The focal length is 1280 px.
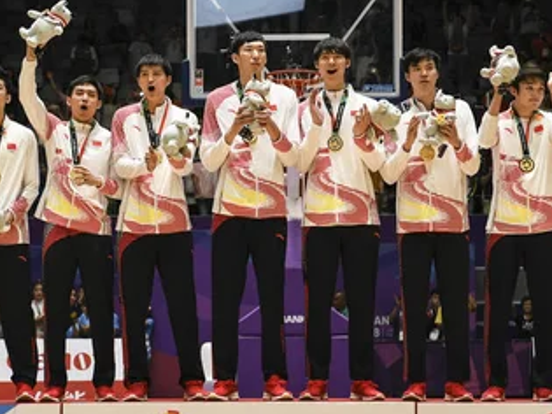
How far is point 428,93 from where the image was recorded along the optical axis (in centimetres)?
743

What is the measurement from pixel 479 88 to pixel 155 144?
27.3 feet

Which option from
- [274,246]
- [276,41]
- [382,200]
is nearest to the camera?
[274,246]

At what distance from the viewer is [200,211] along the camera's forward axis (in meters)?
13.5

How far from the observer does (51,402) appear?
716cm

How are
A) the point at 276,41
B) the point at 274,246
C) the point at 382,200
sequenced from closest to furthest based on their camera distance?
1. the point at 274,246
2. the point at 276,41
3. the point at 382,200

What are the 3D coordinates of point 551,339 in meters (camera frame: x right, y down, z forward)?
(1.58, 0.76, 7.37)

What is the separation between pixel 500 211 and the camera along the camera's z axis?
7.41m

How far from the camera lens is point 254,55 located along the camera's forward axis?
7260mm

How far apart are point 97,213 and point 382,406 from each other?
6.40 ft

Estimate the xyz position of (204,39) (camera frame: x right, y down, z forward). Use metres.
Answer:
(-0.52, -1.21, 9.20)

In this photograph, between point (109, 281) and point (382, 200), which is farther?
point (382, 200)

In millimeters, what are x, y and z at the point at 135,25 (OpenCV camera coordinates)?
(-1865, -2412, 16958)

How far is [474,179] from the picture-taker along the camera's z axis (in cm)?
1315

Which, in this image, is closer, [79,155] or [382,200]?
[79,155]

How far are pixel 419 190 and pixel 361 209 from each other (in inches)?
14.5

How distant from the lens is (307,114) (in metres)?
7.24

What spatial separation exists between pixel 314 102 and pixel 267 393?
1667mm

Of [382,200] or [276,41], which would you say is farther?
[382,200]

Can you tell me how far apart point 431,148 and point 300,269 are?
217 centimetres

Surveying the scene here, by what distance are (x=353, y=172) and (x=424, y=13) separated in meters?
10.5

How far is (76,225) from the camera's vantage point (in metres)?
7.27

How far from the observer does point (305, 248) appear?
23.9ft
